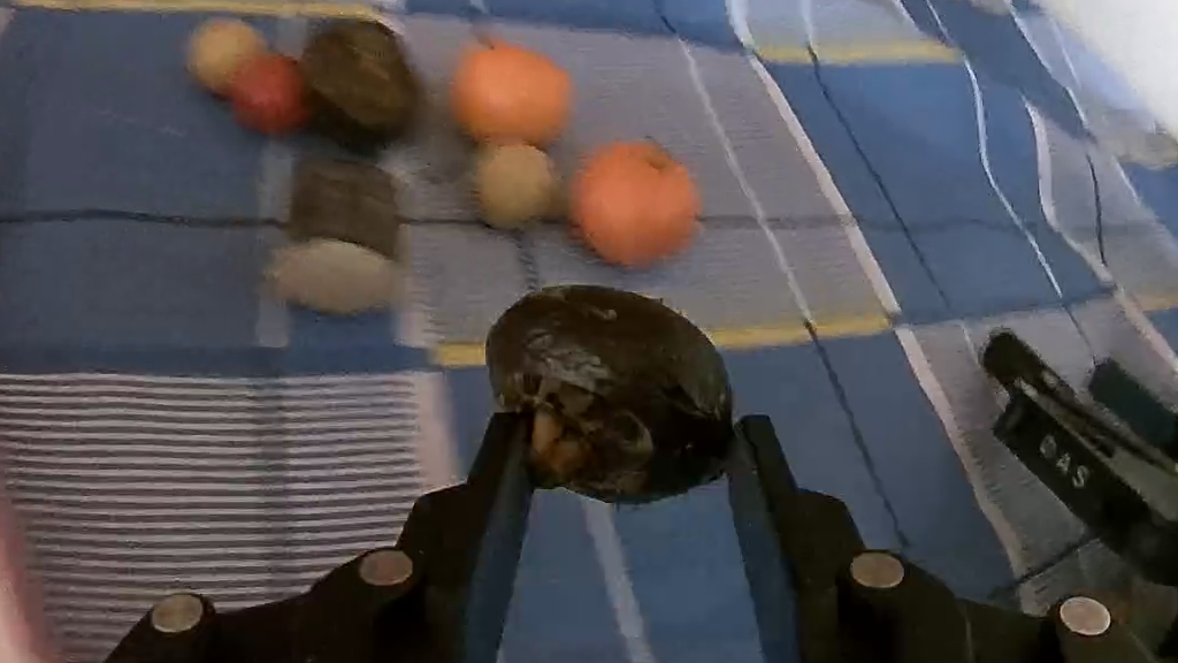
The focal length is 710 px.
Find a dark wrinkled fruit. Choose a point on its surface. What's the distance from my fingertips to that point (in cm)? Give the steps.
Where the fingertips would meet: at (625, 430), depth ≈ 13.1 cm
Dark wrinkled fruit: at (611, 406), depth ≈ 10.6 cm
Forward = object depth − fingertip depth = 10.6 − 13.1 = -2.5 cm
Right of the fingertips ≈ -0.2 cm
Down from the fingertips ≈ -1.0 cm
Straight-line distance = √(forward² + right² + down²) = √((-2.5)² + (-0.2)² + (-1.0)²) = 2.7 cm
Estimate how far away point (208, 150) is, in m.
0.198
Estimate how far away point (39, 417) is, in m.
0.129
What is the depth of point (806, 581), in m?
0.072
